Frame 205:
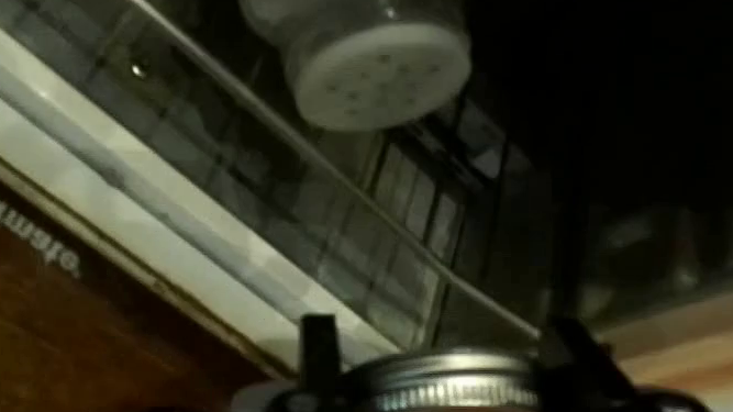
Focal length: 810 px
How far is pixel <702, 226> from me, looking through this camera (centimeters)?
21.3
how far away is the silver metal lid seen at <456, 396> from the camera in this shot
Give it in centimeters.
15.3
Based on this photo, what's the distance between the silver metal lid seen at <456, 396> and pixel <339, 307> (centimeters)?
7.8
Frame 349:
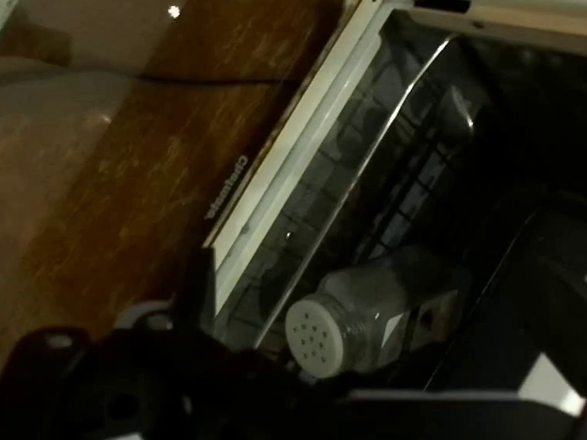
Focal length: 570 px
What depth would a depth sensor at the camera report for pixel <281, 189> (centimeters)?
30.9
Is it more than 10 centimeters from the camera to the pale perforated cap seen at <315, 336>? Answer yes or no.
Yes.
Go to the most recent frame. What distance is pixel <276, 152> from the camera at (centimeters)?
30.5
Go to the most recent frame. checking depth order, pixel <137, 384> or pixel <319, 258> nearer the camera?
pixel <137, 384>
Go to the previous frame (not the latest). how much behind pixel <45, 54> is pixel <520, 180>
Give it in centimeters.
8.6
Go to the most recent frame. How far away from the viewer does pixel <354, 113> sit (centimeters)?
34.1
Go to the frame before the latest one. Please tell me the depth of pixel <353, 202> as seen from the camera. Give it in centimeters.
27.2
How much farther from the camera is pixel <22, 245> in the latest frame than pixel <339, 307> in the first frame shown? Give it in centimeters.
3.5
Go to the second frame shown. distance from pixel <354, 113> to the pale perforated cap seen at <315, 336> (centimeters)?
13.8
